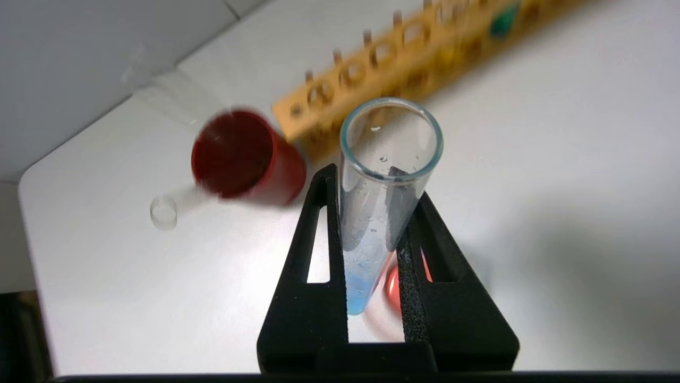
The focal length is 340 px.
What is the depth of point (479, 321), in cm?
7.1
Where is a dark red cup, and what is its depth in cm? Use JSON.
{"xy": [248, 166], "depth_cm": 34.7}
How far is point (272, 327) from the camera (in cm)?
7.2
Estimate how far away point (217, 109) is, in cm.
41.2
